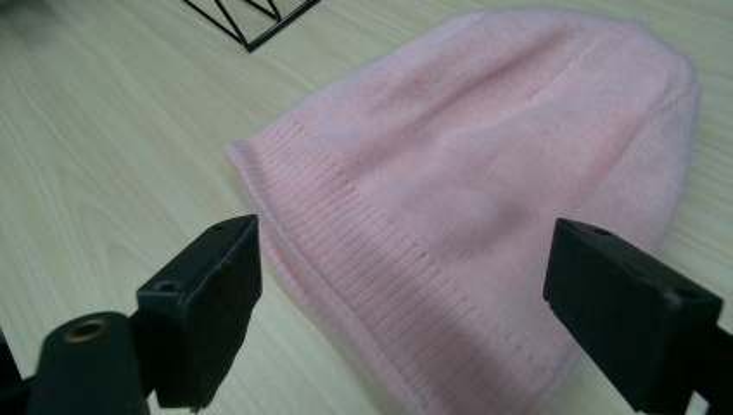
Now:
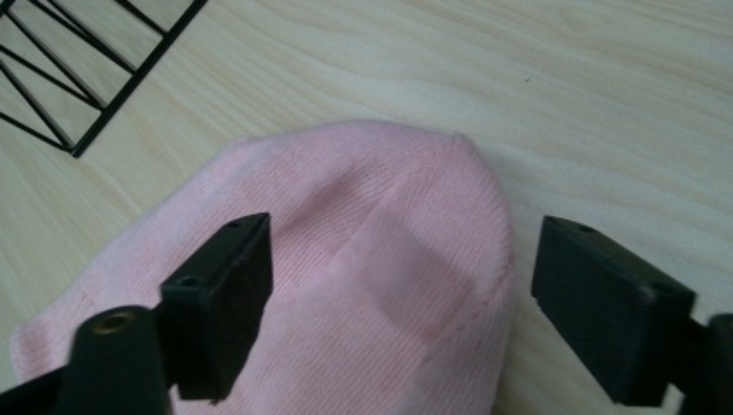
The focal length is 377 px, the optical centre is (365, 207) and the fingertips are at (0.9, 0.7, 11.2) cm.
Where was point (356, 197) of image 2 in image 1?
[558, 54]
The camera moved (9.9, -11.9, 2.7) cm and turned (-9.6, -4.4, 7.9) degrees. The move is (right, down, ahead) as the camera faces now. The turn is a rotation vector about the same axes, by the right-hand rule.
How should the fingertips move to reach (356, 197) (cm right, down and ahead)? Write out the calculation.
Same point in image 1: (558, 54)
Lens distortion: small
Without the rotation = (558, 54) rotated by (9.6, 4.4, -7.9) degrees = (586, -67)
Disparity in y = -67 - 197 = -264 px
Pixels from centre = -67 - 207 = -274 px
Depth = (focal length · move down - pixels from centre · move ahead) / disparity = (377 · (-11.9) - (-274) · 2.7) / (-264) = (-4486.3 - (-739.8)) / (-264) = -3746.5 / (-264) = 14.2 cm
Right of the camera = (x - centre x) · depth / focal length = (356 - 365) · 14.2 / 377 = -0.3 cm
Down from the camera = (y - centre y) · depth / focal length = (197 - 207) · 14.2 / 377 = -0.4 cm
From the fingertips = (right, down, depth) - fingertips = (-0.3, -0.4, 14.2) - (0.9, 0.7, 11.2) = (-1.2, -1.1, 3.0) cm
If I closed now, would that point be between the fingertips? no
